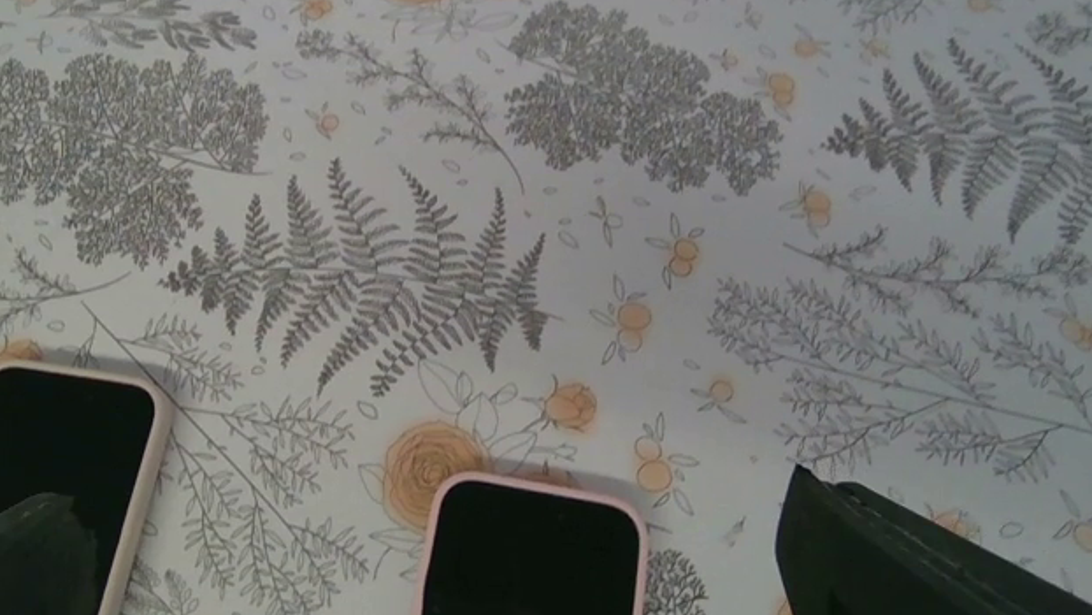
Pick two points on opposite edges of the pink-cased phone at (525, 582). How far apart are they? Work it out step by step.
Physical size: about 7.5 cm
Edges: (421, 574), (645, 593)
Apparent size = sqrt((645 - 421)^2 + (593 - 574)^2) = 225 px
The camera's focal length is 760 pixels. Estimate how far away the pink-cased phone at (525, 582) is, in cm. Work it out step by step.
Distance from the camera = focal length * physical size / apparent size = 760 * 7.5 / 225 = 25.3 cm
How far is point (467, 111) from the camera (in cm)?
33.6
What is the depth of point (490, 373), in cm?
29.1
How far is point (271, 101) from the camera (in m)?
0.341
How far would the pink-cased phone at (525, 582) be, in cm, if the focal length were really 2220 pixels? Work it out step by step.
Distance from the camera = focal length * physical size / apparent size = 2220 * 7.5 / 225 = 74.0 cm
